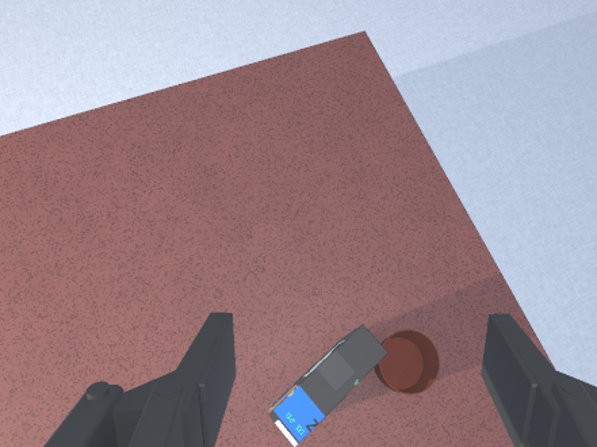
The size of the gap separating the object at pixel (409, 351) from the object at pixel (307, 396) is 0.5 inches.
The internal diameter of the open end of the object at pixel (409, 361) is 2.6 inches.
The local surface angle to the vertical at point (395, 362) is 90°.
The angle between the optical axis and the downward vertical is 19°.
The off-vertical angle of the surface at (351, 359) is 90°.
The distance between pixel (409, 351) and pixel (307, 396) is 8.0 inches.
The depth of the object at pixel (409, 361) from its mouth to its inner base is 1.9 inches.
